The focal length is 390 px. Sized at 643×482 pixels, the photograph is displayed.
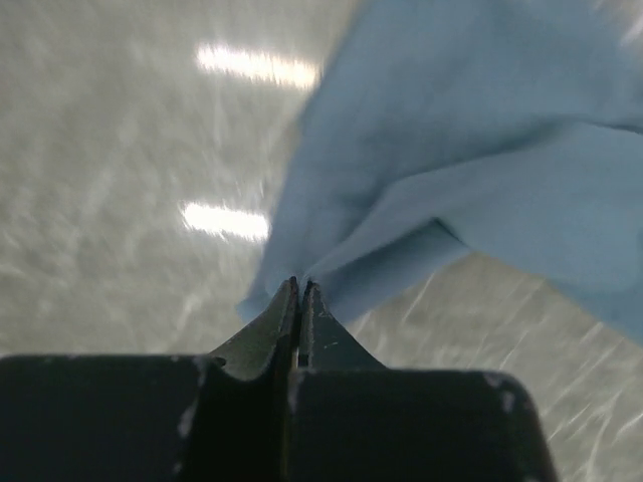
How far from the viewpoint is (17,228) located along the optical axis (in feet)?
0.999

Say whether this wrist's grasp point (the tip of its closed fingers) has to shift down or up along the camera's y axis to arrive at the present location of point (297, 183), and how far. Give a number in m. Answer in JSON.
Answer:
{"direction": "up", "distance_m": 0.063}

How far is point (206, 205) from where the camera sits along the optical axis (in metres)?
0.300

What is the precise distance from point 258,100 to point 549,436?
404mm

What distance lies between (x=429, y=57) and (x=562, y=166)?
121 mm

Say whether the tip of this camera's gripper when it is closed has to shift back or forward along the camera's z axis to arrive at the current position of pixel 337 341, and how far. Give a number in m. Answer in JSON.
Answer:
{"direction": "back", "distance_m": 0.061}

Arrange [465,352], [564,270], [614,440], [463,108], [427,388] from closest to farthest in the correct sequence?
[427,388], [463,108], [564,270], [465,352], [614,440]

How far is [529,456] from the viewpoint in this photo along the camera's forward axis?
0.097 ft

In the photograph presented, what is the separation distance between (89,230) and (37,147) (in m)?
0.069

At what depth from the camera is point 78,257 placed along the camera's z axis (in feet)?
1.027

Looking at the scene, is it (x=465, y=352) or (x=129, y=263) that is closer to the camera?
(x=129, y=263)

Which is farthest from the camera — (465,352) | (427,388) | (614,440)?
(614,440)

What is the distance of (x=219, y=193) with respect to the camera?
0.297m

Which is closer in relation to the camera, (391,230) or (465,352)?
(391,230)

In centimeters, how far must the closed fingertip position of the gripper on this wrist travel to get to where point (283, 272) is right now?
16.7

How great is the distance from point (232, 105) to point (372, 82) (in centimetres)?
9.9

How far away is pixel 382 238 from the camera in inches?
11.48

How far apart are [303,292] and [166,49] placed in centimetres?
22.3

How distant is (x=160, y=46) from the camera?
0.264m

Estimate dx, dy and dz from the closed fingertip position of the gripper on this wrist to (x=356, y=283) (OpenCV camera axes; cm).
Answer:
(3.3, 1.3, 15.0)

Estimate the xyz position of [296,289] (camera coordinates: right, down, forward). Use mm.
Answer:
(-8, 16, 134)

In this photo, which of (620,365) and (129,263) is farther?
(620,365)

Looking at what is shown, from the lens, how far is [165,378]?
0.108 feet

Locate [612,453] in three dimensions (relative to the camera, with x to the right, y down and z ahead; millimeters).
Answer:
(288, 207, 384)

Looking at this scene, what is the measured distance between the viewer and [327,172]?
292 mm

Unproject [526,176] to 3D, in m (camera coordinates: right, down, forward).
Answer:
(0.147, -0.048, 0.278)

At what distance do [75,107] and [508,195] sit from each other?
12.41 inches
